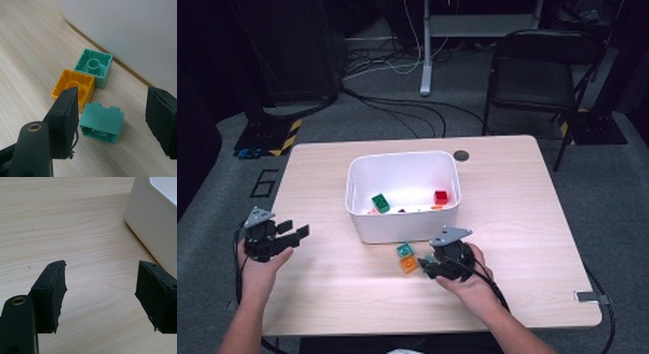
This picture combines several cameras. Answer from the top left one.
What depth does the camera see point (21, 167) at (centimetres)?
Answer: Around 5 centimetres.
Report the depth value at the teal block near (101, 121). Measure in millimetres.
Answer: Around 121 millimetres.
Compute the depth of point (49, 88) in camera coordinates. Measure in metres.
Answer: Around 0.18 metres.
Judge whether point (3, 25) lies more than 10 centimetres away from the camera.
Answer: Yep.
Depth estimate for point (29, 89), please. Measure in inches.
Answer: Around 7 inches.
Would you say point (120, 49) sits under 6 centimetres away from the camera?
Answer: Nope.
